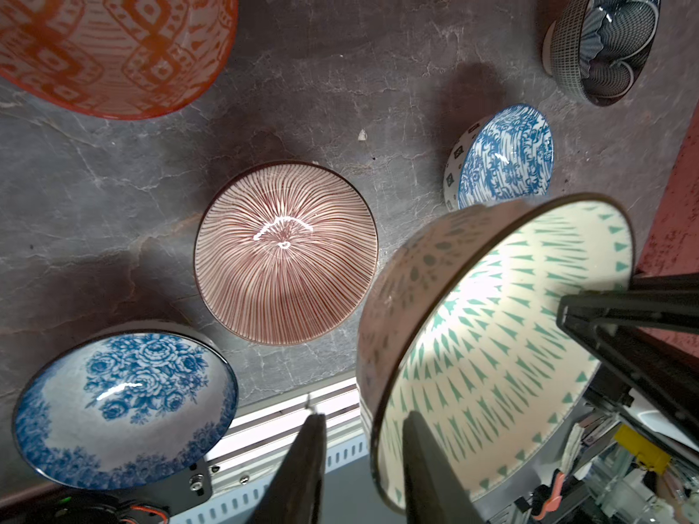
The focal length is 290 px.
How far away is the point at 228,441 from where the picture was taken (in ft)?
0.978

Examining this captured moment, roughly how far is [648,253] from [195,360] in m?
0.808

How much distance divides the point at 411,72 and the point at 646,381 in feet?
0.819

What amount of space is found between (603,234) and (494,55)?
256 millimetres

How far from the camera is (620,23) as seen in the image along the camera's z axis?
0.926 feet

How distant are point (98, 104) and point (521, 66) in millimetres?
352

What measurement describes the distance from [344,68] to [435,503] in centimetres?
25.3

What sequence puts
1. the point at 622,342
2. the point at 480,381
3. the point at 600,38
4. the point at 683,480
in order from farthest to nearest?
the point at 683,480 → the point at 600,38 → the point at 480,381 → the point at 622,342

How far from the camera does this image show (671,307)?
0.308ft

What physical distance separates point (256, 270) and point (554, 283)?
0.184 meters

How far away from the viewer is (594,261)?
110mm

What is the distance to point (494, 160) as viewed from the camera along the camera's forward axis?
301mm

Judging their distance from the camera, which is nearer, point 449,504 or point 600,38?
point 449,504

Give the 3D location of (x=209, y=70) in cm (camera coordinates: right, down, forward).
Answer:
(-7.1, -9.2, 15.5)

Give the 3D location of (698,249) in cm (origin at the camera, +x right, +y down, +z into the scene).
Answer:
(64.1, -2.2, 50.8)

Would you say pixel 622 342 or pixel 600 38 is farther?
pixel 600 38

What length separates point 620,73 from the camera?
0.944 feet

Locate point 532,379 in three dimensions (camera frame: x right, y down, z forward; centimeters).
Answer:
(8.8, 5.3, 13.7)

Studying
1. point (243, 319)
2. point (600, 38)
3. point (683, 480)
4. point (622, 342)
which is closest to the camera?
point (622, 342)

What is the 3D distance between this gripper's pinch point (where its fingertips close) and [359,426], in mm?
310

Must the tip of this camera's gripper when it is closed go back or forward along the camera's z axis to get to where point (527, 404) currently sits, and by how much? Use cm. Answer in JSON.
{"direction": "forward", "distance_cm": 4.1}

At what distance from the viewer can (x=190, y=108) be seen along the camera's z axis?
20.1cm

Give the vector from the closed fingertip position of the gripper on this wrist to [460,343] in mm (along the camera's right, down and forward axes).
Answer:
(53, -10, 55)

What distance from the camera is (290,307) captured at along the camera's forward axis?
0.223 m

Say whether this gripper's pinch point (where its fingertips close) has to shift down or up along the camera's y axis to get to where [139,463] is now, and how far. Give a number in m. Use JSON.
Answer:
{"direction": "down", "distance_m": 0.086}

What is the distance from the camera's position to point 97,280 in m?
0.213

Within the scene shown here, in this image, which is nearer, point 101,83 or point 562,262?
point 562,262
